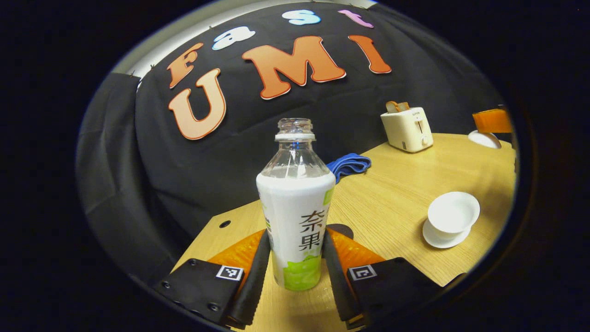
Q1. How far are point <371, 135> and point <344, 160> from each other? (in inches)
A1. 9.9 in

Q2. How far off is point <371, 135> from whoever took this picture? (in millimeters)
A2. 575 mm

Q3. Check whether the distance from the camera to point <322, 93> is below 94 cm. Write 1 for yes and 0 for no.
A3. 1

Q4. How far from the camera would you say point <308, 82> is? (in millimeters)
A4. 465 mm

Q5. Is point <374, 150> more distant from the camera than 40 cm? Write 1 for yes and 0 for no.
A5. 1

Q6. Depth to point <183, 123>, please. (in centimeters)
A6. 48.0 cm

